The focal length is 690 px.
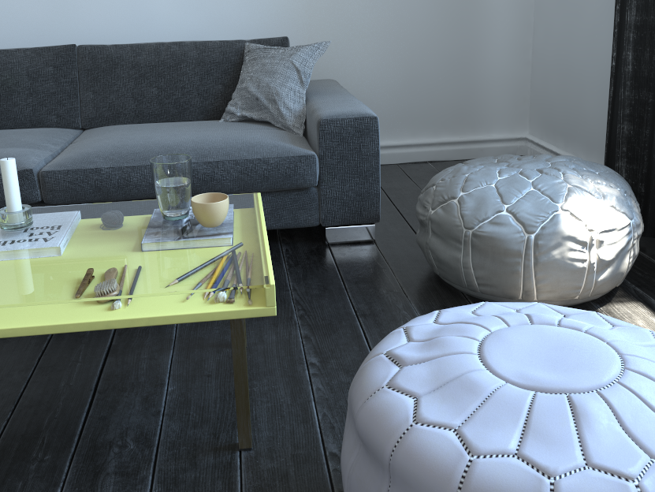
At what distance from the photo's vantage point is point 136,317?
128cm

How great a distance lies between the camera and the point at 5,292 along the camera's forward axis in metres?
9.76

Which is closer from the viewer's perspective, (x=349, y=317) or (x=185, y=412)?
(x=185, y=412)

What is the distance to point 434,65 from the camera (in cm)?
355

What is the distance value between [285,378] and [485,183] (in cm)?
82

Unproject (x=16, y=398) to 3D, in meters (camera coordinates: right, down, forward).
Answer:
(-0.74, 0.36, 1.69)

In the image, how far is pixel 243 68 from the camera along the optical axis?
9.62ft

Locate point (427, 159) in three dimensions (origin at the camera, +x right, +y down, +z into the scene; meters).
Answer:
(0.53, -0.46, 3.70)

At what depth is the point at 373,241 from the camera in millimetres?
2613

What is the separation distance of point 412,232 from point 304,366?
40.7 inches

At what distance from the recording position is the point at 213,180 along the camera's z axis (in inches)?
93.7

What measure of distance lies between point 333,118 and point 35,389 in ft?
4.22

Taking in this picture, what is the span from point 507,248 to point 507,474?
44.6 inches

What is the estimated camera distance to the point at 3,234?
990 cm

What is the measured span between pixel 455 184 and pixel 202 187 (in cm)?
87

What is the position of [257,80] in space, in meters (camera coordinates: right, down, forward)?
(-0.29, -0.69, 2.81)

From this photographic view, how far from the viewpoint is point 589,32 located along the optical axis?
9.87 ft

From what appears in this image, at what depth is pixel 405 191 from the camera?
10.5 feet

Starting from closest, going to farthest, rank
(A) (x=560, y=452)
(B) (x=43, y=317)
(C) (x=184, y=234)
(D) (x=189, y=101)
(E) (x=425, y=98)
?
1. (A) (x=560, y=452)
2. (B) (x=43, y=317)
3. (D) (x=189, y=101)
4. (E) (x=425, y=98)
5. (C) (x=184, y=234)

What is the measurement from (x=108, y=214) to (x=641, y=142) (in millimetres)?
9298

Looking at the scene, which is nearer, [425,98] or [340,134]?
[340,134]

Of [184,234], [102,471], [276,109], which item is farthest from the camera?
[184,234]

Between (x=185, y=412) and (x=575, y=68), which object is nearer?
(x=185, y=412)
